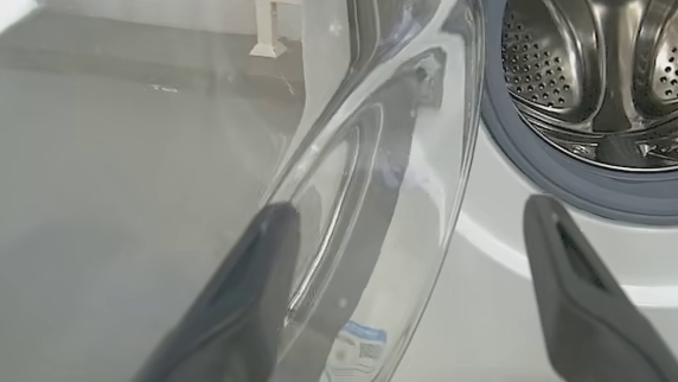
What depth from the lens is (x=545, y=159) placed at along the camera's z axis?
45.2cm

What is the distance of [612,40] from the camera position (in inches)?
26.37

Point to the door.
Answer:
[26, 93]

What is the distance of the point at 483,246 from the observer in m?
0.490

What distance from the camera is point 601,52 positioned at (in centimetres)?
68.4

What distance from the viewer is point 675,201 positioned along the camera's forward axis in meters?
0.441

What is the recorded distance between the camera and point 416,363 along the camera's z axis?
58.6 centimetres
